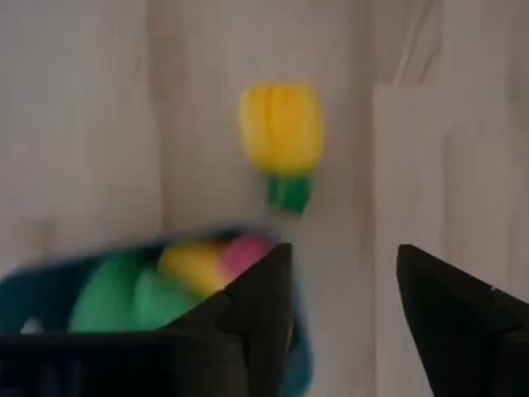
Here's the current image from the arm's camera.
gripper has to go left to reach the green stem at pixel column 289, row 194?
Yep.
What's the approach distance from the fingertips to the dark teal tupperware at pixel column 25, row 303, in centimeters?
5.8 cm.
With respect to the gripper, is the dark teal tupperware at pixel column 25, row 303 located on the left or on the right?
Left.
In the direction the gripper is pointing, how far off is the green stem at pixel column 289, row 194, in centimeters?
10.5 cm.
